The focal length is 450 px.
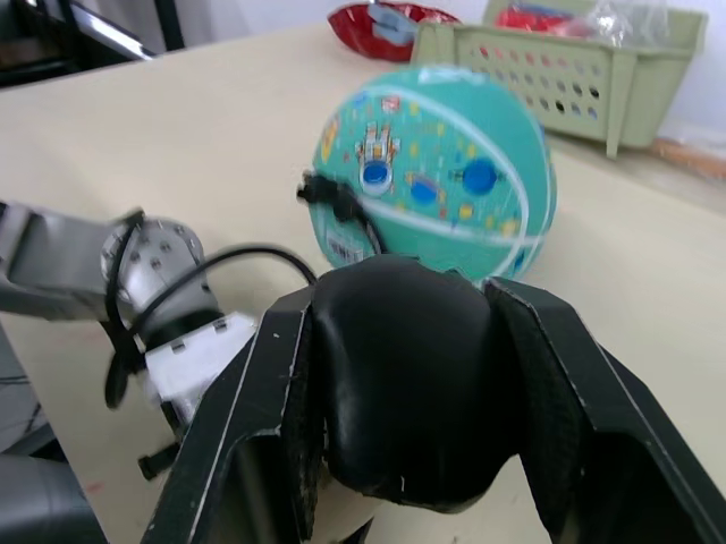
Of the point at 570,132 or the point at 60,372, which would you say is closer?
the point at 60,372

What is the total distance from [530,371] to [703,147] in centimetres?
59.7

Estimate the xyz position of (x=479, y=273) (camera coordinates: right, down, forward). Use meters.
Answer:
(0.072, 0.003, 0.278)

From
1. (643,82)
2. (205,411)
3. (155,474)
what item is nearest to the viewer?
(205,411)

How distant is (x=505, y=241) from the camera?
0.272 m

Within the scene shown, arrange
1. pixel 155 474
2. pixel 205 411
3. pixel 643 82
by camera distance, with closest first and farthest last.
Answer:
pixel 205 411, pixel 155 474, pixel 643 82

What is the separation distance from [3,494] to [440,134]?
46.1 cm

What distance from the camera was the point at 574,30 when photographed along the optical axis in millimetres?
515

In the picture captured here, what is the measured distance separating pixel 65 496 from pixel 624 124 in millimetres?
691

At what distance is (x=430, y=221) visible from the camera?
26.2 centimetres

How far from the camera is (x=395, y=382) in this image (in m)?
0.069

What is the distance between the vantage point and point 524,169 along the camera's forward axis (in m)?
0.266

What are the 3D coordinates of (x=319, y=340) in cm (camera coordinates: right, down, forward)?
(-0.8, 1.2, 7.5)

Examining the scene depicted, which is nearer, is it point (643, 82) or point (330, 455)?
point (330, 455)

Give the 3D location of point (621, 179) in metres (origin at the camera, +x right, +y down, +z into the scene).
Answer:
(0.288, -0.101, 0.495)

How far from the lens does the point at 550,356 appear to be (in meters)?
0.065

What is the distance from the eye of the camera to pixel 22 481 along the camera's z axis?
0.394 m

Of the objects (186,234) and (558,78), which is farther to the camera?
(558,78)

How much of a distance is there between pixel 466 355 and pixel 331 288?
0.027 m

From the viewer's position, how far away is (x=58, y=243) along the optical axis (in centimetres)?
25.3

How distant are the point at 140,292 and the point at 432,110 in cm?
19.9

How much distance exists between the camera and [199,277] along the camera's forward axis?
0.852 ft

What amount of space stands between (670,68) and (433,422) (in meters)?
0.537
